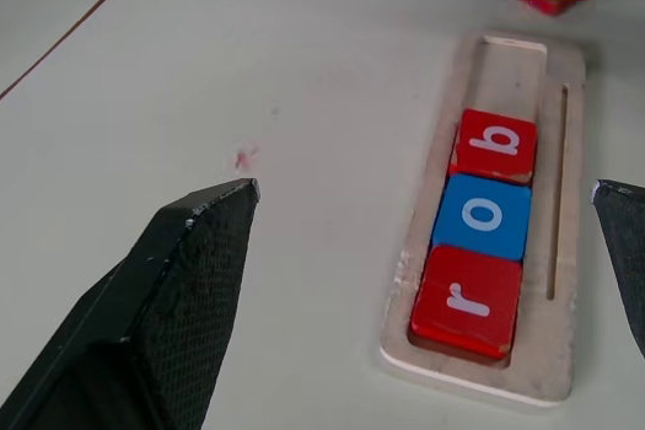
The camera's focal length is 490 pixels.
Question: Is the long pale wooden tray near (511, 75)'s width bigger than 3 cm?
Answer: yes

